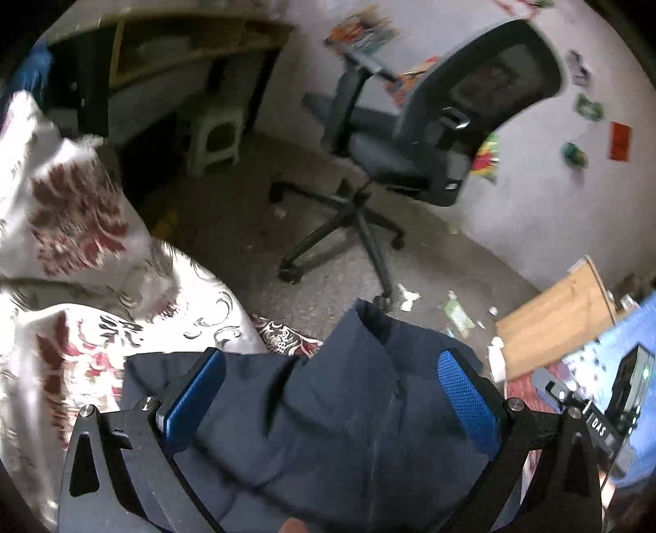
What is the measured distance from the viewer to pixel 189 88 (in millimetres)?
829

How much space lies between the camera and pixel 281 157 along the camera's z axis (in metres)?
1.224

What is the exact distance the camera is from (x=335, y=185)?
1.262 m

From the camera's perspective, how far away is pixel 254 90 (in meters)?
1.059

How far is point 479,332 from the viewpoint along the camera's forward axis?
1132mm

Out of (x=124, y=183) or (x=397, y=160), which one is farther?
(x=124, y=183)

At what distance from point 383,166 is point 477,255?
1.379 metres

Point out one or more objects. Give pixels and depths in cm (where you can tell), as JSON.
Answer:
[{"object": "large navy padded jacket", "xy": [336, 414]}, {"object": "black office chair", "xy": [414, 152], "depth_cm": 49.3}, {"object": "wooden desk", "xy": [185, 45]}, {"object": "wooden board", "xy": [562, 312]}]

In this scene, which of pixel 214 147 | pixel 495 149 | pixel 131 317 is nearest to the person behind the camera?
pixel 131 317

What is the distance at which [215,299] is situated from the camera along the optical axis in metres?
0.270

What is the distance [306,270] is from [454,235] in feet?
3.803

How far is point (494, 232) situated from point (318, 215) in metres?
1.381

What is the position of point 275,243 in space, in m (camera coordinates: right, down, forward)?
(-0.200, -0.112, 0.908)

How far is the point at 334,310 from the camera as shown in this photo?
86.7cm

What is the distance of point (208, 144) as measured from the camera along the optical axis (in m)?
0.851

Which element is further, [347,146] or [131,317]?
[347,146]

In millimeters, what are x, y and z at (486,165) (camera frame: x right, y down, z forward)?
(964, -668, 1215)

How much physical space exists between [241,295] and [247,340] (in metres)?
0.539
